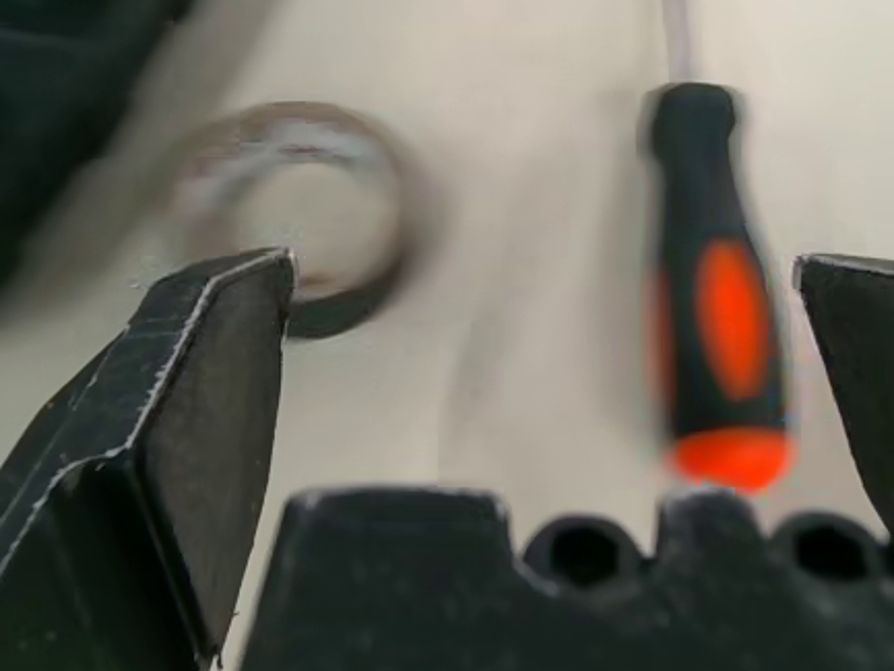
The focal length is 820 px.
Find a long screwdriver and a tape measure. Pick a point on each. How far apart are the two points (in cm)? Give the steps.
Long screwdriver: at (717, 364), depth ≈ 15.6 cm
Tape measure: at (230, 205), depth ≈ 17.5 cm
Difference across the image ≈ 10.5 cm
Depth difference = 17.5 - 15.6 = 1.9 cm
Straight-line distance = √(difference across the image² + depth difference²) = √(10.5² + 1.9²) = 10.7 cm
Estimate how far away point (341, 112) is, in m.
0.187
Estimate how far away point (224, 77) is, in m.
0.199
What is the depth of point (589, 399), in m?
0.166
